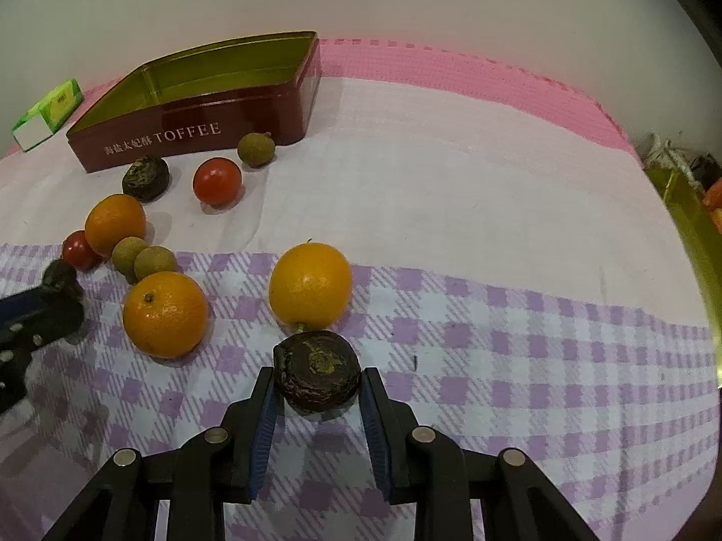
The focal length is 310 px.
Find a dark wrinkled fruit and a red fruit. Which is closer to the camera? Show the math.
Dark wrinkled fruit: pixel (318, 372), depth ≈ 10.8 cm
Red fruit: pixel (218, 179), depth ≈ 16.9 cm
Compare the depths: 10.8 < 16.9
Closer to the camera: dark wrinkled fruit
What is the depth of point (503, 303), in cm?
14.5
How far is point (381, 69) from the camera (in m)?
0.28
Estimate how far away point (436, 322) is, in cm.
14.3
